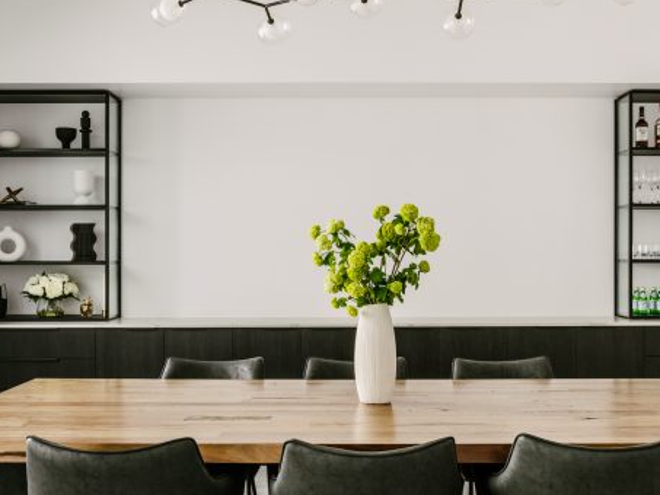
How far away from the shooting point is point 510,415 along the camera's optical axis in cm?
223

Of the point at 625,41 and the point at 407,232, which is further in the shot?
the point at 625,41

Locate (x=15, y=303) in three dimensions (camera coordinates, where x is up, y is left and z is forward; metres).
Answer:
(-0.37, 2.08, 4.89)

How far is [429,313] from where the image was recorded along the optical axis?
4673 millimetres

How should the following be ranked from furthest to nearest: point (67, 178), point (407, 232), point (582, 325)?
point (67, 178) > point (582, 325) > point (407, 232)

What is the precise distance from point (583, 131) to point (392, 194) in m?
1.35

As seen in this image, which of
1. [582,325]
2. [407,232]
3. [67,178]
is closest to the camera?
[407,232]

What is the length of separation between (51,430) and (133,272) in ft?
8.99

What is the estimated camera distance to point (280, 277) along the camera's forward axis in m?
4.76

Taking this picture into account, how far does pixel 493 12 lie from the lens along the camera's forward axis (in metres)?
4.32

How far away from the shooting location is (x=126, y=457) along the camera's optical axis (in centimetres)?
185

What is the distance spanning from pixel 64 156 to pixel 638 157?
379 centimetres

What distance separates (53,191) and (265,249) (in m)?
1.46

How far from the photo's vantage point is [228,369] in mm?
3283

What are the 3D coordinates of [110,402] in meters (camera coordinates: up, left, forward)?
(-0.55, 0.77, 2.56)

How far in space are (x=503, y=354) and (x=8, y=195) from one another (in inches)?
131

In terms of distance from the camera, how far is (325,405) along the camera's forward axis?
7.98 feet

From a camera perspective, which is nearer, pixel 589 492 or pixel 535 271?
pixel 589 492

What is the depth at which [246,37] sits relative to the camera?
4.42 m

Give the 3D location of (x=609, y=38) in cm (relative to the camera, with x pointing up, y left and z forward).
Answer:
(130, -174, 425)

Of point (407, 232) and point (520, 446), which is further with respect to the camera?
point (407, 232)

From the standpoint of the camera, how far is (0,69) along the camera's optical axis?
450 centimetres

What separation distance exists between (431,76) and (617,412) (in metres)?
2.63
